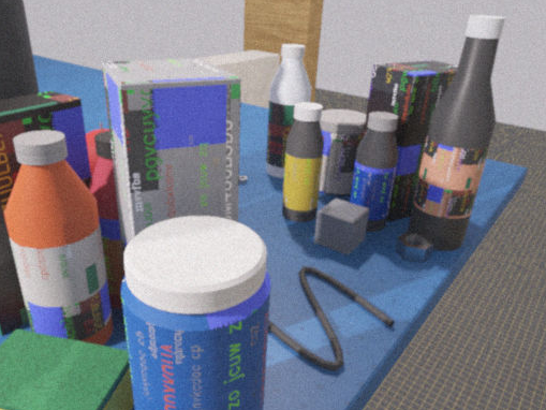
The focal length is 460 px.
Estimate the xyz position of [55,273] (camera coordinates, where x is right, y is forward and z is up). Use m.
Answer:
(-0.145, 0.302, -0.045)

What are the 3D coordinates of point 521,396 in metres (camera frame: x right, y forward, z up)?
(0.782, 1.484, -0.602)

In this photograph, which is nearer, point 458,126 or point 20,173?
point 20,173

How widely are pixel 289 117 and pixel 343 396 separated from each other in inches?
15.63

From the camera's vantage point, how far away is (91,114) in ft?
3.00

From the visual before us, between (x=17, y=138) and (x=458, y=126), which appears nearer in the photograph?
(x=17, y=138)

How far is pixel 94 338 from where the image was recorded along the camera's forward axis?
341 mm

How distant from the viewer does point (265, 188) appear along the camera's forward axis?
2.071 feet

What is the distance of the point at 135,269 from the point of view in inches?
7.95

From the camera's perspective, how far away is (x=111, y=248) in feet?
1.19

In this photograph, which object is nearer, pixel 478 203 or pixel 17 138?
pixel 17 138

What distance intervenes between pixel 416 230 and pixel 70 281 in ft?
1.18

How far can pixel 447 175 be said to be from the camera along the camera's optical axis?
47.0cm

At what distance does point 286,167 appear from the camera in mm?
531

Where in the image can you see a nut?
[414, 251]

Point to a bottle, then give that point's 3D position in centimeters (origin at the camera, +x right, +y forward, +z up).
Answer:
(282,105), at (1.3, 62.3, 13.3)

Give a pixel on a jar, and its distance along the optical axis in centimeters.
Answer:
(340, 149), 58.6 centimeters

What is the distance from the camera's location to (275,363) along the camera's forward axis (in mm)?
345

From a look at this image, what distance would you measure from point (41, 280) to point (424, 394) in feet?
4.69

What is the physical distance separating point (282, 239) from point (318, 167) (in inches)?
3.58
